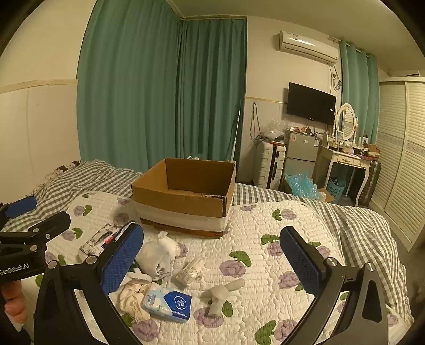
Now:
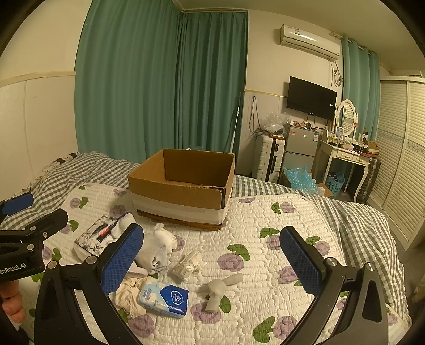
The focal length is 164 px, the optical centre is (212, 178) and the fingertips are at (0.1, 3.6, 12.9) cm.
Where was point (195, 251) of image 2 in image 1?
[198, 258]
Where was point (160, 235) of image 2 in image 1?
[164, 243]
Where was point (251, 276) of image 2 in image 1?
[252, 282]
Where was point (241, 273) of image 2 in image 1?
[243, 278]
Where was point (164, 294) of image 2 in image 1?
[168, 300]
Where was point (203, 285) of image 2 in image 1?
[206, 290]
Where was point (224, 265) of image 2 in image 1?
[226, 271]
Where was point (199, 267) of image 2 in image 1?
[202, 273]
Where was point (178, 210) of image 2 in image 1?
[181, 218]
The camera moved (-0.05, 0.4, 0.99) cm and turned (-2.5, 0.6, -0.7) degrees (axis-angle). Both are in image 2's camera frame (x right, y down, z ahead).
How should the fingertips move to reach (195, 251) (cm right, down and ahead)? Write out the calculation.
Same point in image 1: (198, 258)
Lens distortion: small
Corrected for the turn = (198, 258) rotated by (2.5, -0.6, 0.7) degrees = (196, 249)
Shift in y = 249 − 251 = -2 px, too small to triangulate
Depth ≈ 27.3 cm
Right of the camera ≈ -3.0 cm
Down from the camera ≈ 13.2 cm
Offset = (right, down, depth) − fingertips = (-3.0, 13.2, 27.3) − (0.1, 3.6, 12.9) = (-3.1, 9.6, 14.4) cm
Between the fingers? no
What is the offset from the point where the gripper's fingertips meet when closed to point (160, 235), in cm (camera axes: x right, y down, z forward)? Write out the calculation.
Same point in image 1: (164, 243)
Lens distortion: small
Corrected for the turn = (164, 243) rotated by (2.5, -0.6, 0.7) degrees = (162, 234)
Shift in x = 162 − 160 = 2 px, too small to triangulate
Depth ≈ 27.7 cm
Right of the camera ≈ -9.5 cm
Down from the camera ≈ 10.6 cm
Offset = (right, down, depth) − fingertips = (-9.5, 10.6, 27.7) − (0.1, 3.6, 12.9) = (-9.6, 7.0, 14.8) cm
Between the fingers? no
